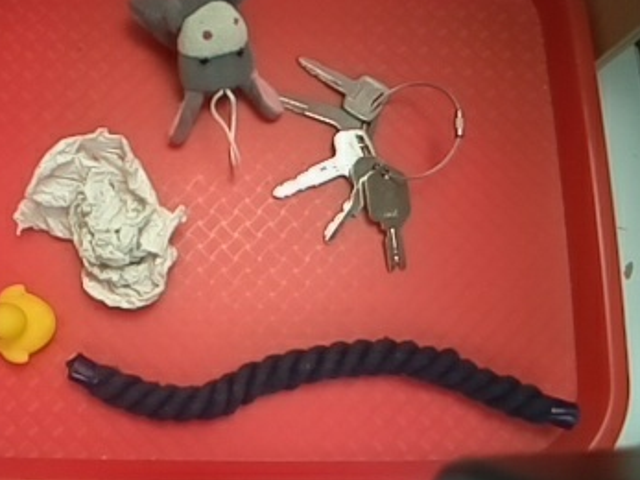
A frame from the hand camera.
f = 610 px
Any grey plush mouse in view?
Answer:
yes
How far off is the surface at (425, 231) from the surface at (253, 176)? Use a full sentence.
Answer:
distance from the surface at (253, 176) to the surface at (425, 231) is roughly 3.7 inches
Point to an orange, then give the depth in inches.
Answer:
I can't spot any orange.
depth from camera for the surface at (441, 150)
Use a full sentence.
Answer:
The picture puts the surface at (441, 150) at a depth of 13.6 inches.
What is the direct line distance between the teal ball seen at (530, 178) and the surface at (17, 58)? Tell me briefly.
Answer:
This photo doesn't show any teal ball.
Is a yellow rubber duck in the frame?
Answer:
yes
